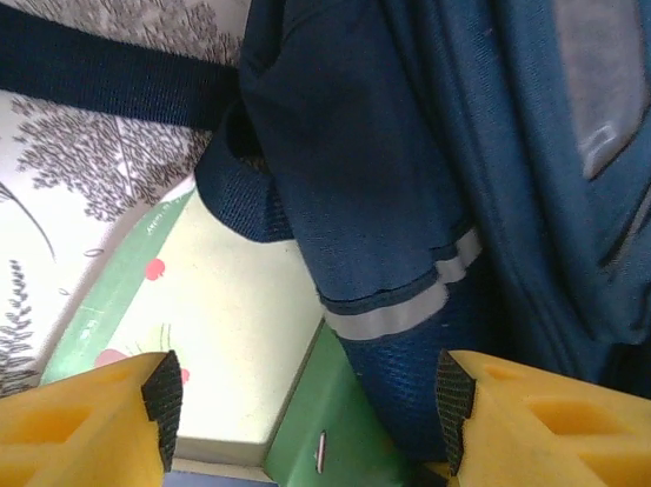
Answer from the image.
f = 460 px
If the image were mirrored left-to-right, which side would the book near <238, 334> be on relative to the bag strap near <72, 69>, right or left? left
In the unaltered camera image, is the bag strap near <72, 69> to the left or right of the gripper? left
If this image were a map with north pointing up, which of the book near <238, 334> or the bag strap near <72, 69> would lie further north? the bag strap
